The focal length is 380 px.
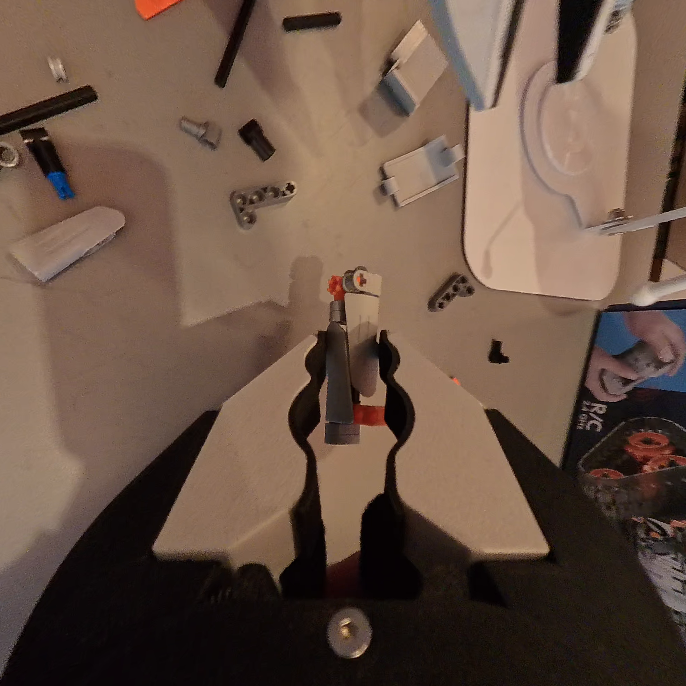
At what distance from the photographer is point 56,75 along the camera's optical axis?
150mm

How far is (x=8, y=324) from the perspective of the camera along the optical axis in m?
0.146

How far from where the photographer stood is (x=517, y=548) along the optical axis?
6.0cm

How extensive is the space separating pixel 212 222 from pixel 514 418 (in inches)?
9.12

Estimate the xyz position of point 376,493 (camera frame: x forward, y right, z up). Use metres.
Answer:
(0.217, 0.021, -0.090)

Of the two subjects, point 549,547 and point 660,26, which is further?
point 660,26

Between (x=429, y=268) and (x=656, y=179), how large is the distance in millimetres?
265

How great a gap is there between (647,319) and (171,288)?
31.6 cm

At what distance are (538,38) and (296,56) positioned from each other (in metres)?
0.178

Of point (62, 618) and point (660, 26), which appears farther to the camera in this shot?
point (660, 26)

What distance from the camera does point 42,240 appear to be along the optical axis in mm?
146

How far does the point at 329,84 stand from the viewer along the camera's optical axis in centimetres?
20.2

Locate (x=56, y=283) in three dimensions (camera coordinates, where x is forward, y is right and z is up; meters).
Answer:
(0.153, -0.111, 0.022)

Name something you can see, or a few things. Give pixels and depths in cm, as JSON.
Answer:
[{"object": "grey table", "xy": [50, 409], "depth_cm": 15.1}, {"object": "grey L-beam", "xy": [262, 199], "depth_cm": 18.3}]

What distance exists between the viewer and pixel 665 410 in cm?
24.2

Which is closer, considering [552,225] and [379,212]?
[379,212]

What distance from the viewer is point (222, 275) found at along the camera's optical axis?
0.591 ft

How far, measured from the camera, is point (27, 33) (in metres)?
0.150
